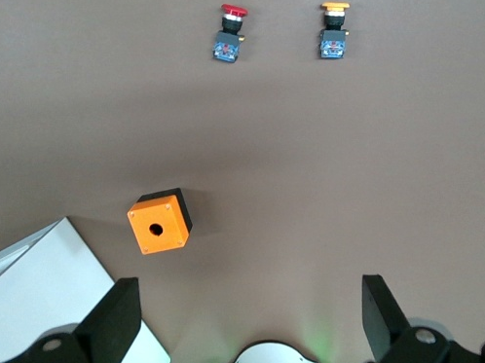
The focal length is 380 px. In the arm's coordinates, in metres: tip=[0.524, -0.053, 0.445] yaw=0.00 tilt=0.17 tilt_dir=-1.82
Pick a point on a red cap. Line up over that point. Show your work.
Red cap: at (238, 12)
Spot straight below the gripper: (277, 106)
Gap right in the image ≈ -0.053 m
Gap up in the image ≈ 0.139 m
Image right, in the arm's axes = (cos(yaw), sin(yaw)) = (cos(0.00), sin(0.00)) = (1.000, 0.000)
Image up, in the arm's axes = (-sin(yaw), cos(yaw)) = (0.000, 1.000)
Move = gap right · image right + gap up · image up = -0.053 · (1.000, 0.000) + 0.139 · (0.000, 1.000) = (-0.053, 0.139) m
New position = tip + move = (0.524, -0.053) + (-0.053, 0.139) = (0.471, 0.086) m
Distance to move = √((-0.053)² + 0.139²) = 0.149 m
Already lined up (within 0.02 m)? 0.149 ≥ 0.02, so no
